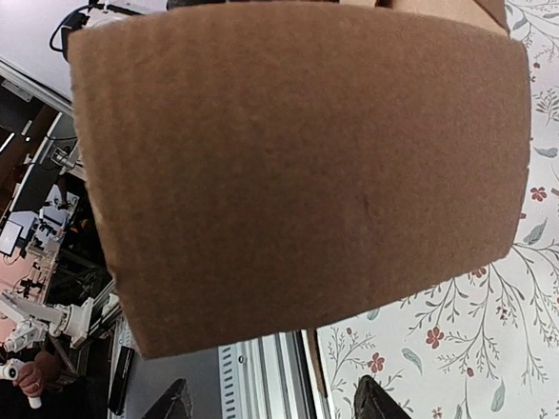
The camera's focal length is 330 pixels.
**Looking at the wrist camera feed, what's the up/down separation between the cardboard at (296, 176) and the gripper's pointing line? Answer in a sentence.**
In the gripper frame, the cardboard at (296, 176)'s up/down displacement from the approach line is 7.2 cm up.

